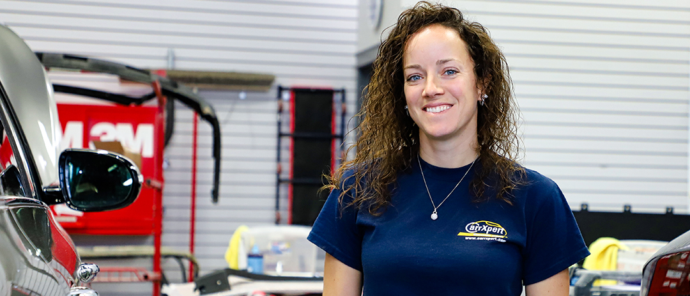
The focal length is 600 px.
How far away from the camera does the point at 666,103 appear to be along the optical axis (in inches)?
213

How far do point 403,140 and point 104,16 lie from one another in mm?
5635

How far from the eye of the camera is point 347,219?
1475 mm

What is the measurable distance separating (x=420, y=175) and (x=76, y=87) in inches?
134

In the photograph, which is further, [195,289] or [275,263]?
[275,263]

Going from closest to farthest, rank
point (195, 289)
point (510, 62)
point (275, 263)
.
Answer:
1. point (195, 289)
2. point (275, 263)
3. point (510, 62)

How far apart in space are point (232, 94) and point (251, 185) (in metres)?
1.00

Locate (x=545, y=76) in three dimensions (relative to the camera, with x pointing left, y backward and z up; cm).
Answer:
(-177, -527, 63)

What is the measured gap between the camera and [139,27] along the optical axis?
6.39m

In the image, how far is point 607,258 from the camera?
3.05m

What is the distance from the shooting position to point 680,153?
215 inches

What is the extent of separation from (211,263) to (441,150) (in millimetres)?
5359

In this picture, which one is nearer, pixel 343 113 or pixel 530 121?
pixel 530 121

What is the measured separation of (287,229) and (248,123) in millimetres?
2216

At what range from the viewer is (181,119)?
639 cm

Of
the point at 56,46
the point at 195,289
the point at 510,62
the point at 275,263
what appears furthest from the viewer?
the point at 56,46

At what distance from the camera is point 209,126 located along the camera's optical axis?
21.1 ft

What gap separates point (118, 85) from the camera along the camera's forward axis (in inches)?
250

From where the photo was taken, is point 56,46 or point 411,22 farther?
point 56,46

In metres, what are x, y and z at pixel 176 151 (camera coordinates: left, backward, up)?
(1.81, -6.38, -0.04)

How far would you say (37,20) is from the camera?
621 cm

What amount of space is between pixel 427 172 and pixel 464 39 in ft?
1.10

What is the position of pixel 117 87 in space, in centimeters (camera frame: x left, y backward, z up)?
(242, -634, 64)
